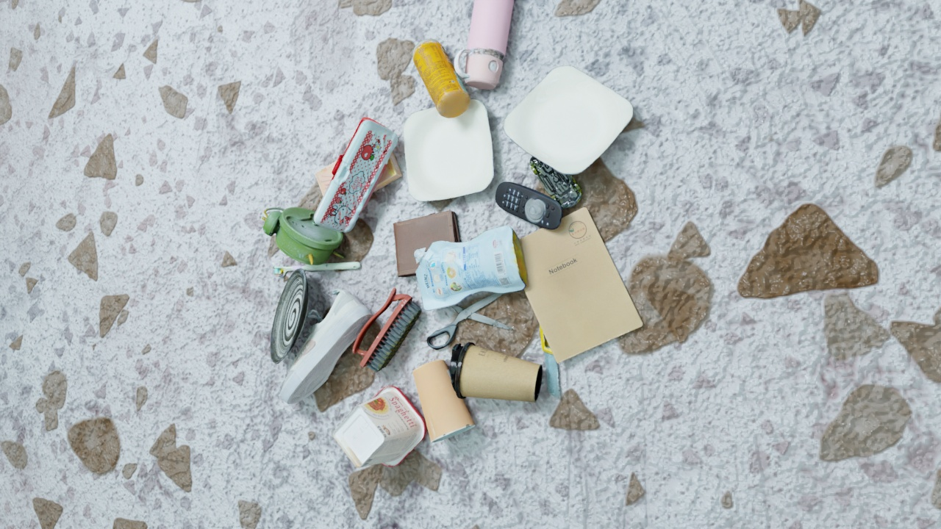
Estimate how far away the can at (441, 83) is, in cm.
113.4
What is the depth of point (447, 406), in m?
1.087
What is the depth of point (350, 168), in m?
1.119
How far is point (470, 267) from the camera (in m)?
1.085
